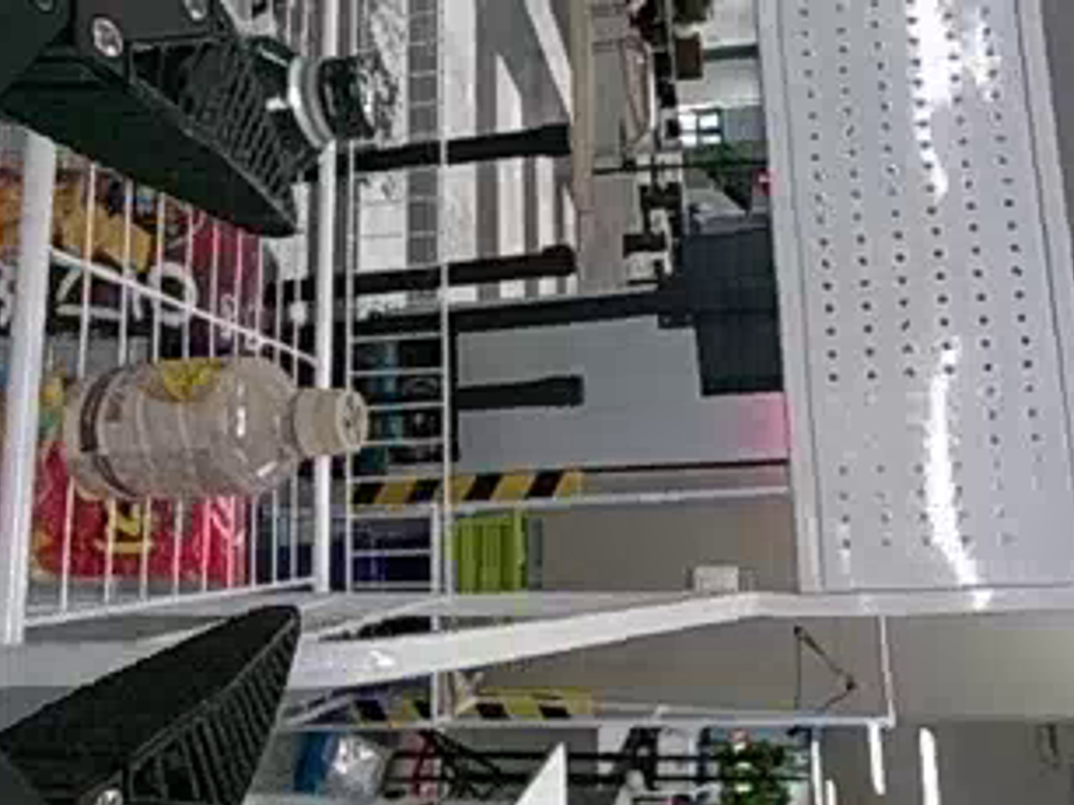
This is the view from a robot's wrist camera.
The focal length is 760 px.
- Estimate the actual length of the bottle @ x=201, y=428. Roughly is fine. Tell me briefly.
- It measures roughly 13 centimetres.
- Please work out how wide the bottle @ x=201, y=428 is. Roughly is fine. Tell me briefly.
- About 6 centimetres.
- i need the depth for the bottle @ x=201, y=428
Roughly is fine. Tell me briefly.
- Close to 32 centimetres.
